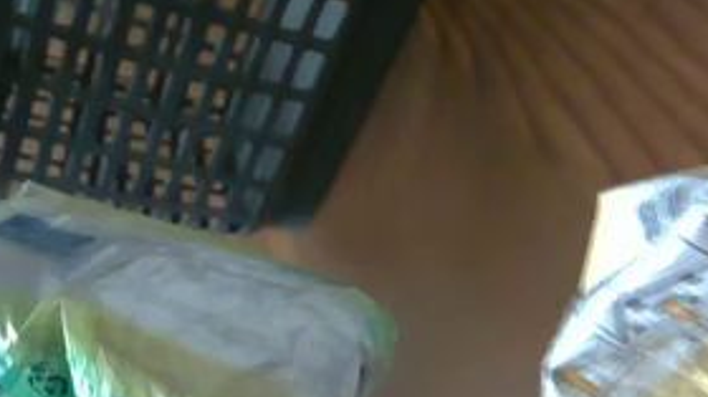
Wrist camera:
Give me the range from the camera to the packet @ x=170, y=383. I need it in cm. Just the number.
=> 7.3
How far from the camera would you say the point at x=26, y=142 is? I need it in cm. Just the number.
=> 51.6
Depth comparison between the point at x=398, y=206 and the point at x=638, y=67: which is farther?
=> point at x=398, y=206
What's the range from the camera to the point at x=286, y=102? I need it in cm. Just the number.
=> 54.0
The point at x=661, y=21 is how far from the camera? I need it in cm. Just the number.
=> 32.4
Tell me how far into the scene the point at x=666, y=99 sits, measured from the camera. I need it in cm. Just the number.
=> 31.0
